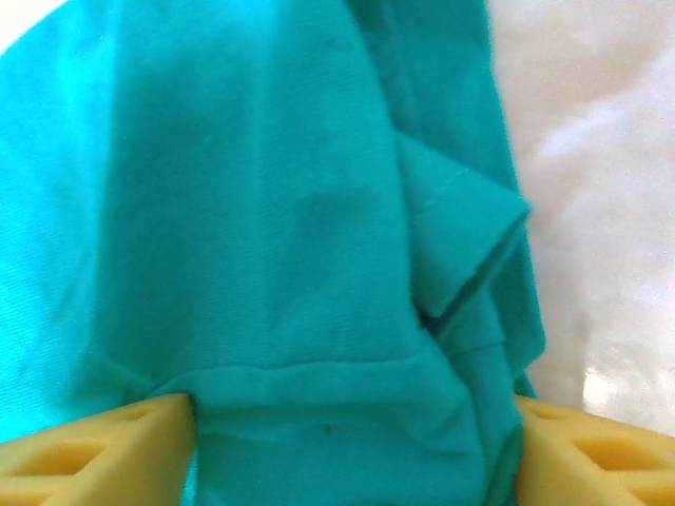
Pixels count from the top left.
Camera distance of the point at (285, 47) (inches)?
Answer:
Maybe 2.7 inches.
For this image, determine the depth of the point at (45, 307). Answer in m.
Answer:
Close to 0.086 metres.
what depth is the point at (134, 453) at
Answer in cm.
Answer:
I'd say 6.8 centimetres.
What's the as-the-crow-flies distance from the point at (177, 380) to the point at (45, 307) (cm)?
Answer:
Around 3.4 centimetres.
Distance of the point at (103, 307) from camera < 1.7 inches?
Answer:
No.
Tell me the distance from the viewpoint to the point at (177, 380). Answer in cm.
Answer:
It's 7.9 centimetres away.
